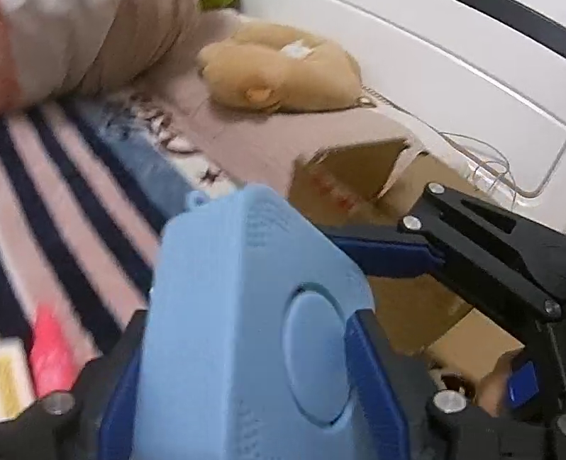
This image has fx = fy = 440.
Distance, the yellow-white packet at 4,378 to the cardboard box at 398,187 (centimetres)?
About 39.8cm

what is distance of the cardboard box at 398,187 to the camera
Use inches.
About 17.4in

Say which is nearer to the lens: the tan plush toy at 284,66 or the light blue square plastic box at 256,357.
The light blue square plastic box

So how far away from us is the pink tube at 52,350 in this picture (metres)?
About 0.275m

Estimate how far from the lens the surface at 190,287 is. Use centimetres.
About 9.6cm

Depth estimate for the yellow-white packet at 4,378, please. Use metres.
About 0.246m

